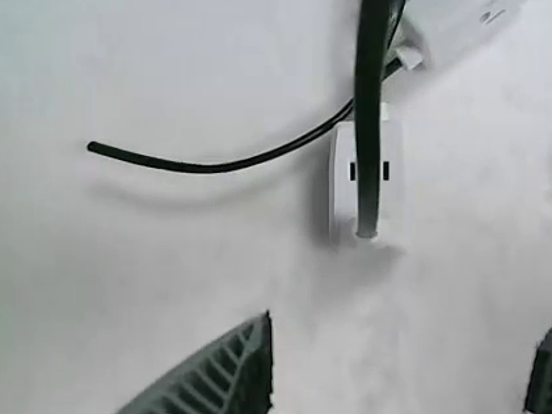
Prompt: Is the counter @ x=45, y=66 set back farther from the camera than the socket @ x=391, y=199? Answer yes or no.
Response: Yes.

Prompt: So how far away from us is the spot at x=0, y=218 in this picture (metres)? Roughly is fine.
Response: ~0.26 metres.

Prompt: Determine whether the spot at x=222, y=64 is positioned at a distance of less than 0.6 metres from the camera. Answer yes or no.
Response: Yes.

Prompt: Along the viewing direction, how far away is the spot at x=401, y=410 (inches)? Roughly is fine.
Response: ~9 inches.

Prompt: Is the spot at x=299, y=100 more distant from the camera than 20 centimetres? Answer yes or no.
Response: Yes.

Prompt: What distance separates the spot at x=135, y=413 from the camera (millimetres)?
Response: ~95 millimetres.

